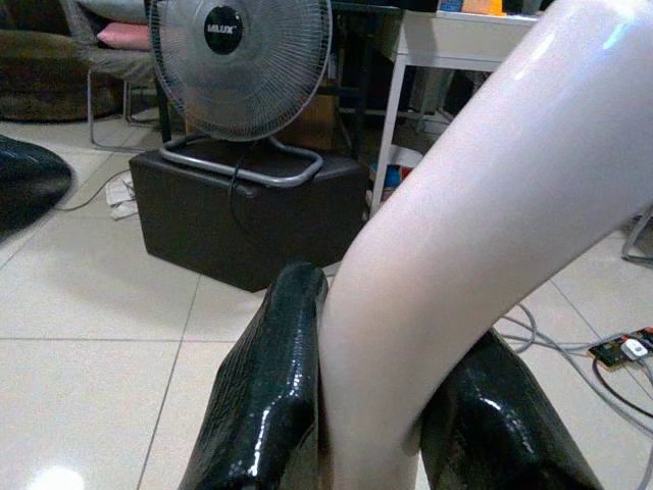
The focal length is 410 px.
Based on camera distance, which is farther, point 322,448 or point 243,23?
point 243,23

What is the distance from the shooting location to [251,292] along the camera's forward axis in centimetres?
104.0

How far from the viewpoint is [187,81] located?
896 millimetres

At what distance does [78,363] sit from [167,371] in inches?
7.05

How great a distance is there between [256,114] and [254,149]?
15.9cm

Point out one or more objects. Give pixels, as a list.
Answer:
- pale dustpan handle (458, 255)

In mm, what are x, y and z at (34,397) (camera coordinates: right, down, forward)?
(-542, 291, 765)

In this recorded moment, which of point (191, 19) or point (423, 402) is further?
point (191, 19)

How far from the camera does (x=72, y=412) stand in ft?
2.464

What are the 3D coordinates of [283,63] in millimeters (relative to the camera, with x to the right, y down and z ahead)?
(-89, -359, 839)

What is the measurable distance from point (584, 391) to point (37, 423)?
42.28 inches

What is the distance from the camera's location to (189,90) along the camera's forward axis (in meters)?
0.903

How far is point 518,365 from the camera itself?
0.062m

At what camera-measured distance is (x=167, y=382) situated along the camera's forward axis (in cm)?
81.8

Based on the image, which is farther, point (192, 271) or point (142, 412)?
point (192, 271)

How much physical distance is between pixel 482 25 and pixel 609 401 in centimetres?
90.5

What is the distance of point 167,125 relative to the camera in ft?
3.675

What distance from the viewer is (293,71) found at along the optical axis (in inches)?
33.12
